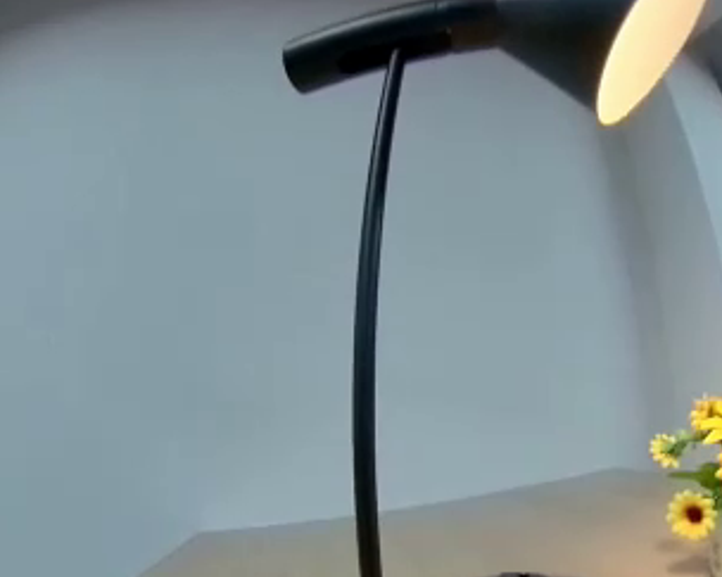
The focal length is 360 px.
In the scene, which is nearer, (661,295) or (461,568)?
(461,568)

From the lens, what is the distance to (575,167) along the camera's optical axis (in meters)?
1.141

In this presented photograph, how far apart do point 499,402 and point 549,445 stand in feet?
0.587

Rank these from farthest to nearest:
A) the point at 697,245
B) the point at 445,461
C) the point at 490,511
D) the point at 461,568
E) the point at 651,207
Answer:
the point at 651,207
the point at 697,245
the point at 445,461
the point at 490,511
the point at 461,568

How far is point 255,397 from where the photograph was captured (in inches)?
29.06

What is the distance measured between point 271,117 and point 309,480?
0.892 meters

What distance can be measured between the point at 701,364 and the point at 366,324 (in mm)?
1163

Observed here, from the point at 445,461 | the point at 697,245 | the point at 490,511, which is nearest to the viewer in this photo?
the point at 490,511

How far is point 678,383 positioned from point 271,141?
1.391 meters

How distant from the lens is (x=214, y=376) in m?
0.752

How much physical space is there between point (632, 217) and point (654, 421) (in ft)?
2.557

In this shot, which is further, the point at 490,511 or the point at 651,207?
the point at 651,207

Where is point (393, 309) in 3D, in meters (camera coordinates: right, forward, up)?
(0.070, 0.837, -0.047)

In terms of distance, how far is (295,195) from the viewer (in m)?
0.925

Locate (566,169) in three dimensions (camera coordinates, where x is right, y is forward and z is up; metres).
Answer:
(0.655, 1.121, 0.450)

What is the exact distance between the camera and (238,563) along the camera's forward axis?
0.409 metres

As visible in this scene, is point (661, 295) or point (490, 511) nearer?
point (490, 511)

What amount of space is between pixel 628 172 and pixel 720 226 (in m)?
0.464

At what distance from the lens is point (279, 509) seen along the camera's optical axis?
651mm

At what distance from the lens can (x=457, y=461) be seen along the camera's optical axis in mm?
710

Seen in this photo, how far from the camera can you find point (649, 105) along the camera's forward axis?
1.177m

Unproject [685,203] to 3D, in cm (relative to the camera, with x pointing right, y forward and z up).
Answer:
(105.6, 93.7, 38.9)

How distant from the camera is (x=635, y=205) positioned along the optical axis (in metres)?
1.134
